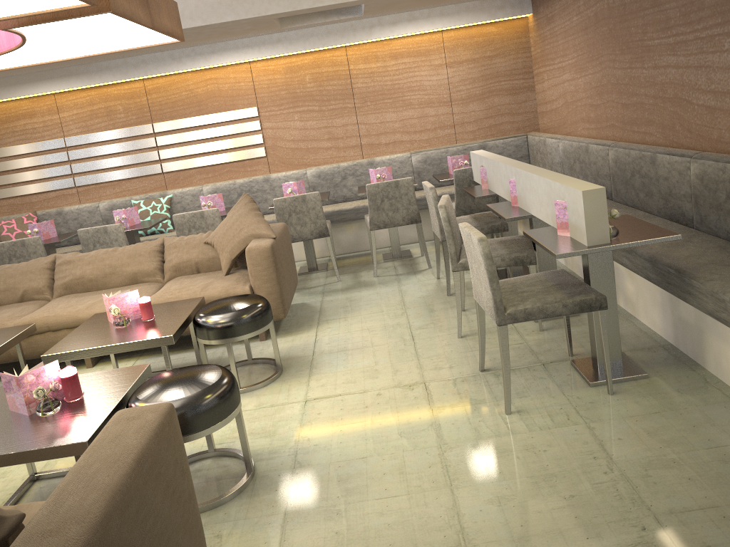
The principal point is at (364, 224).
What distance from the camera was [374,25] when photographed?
6030mm

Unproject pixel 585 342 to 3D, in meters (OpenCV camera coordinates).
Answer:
(1.13, 0.61, 3.22)

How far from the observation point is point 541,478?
2.18m

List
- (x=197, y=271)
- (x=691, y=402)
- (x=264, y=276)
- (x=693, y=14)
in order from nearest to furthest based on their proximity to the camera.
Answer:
(x=691, y=402) < (x=693, y=14) < (x=264, y=276) < (x=197, y=271)

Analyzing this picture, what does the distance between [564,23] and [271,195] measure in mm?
3124

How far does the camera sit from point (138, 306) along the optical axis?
348 cm

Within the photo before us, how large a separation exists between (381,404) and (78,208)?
4610mm

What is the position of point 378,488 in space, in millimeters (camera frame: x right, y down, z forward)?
(48, 956, 2272)

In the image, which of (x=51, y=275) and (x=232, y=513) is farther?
(x=51, y=275)

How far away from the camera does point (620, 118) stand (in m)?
4.42

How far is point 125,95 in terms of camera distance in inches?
248

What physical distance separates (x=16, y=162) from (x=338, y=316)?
4141 mm

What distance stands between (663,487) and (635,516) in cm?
18

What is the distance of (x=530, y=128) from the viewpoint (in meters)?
6.42

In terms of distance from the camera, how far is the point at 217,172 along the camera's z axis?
254 inches

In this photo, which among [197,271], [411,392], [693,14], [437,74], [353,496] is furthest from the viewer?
[437,74]

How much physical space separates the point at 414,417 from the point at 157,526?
1445mm

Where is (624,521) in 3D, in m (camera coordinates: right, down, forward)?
(0.79, 0.90, 1.91)

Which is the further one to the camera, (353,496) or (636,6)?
(636,6)

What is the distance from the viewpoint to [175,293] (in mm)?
3981

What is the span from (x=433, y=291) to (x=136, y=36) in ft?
8.28

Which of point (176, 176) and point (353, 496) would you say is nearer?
point (353, 496)

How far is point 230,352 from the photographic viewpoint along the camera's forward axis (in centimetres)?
324
